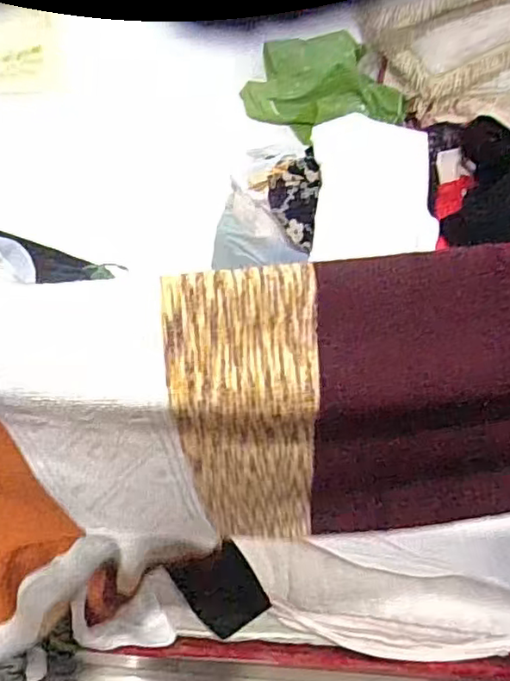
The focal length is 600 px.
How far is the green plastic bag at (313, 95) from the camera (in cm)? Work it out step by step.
Edge pixels: (240, 97), (405, 97)
Real span ≈ 36.7 cm
Apparent span = 405 - 240 = 165 px
Depth = focal length · real span / apparent span = 600 · 36.7 / 165 = 133.5 cm
